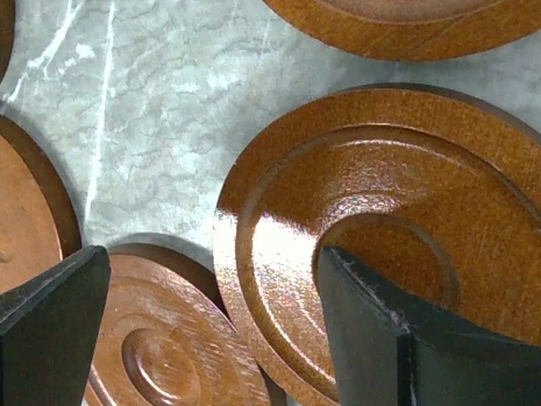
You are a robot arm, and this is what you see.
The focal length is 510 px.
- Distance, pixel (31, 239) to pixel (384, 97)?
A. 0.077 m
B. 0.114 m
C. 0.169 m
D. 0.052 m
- C. 0.169 m
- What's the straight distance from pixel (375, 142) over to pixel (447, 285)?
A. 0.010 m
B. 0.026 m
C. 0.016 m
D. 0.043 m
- D. 0.043 m
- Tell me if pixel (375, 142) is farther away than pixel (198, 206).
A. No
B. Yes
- A. No
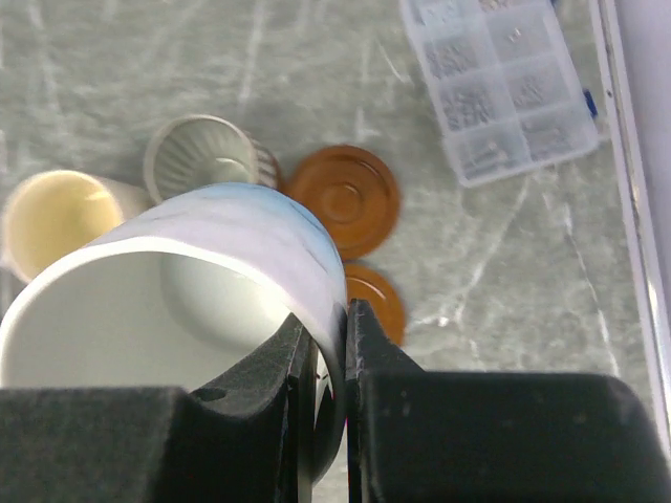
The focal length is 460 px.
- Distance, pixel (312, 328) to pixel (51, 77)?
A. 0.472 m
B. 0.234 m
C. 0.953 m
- A. 0.472 m
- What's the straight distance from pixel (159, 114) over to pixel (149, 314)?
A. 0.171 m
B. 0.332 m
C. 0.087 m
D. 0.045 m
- B. 0.332 m
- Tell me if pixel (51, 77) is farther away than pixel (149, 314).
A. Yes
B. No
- A. Yes
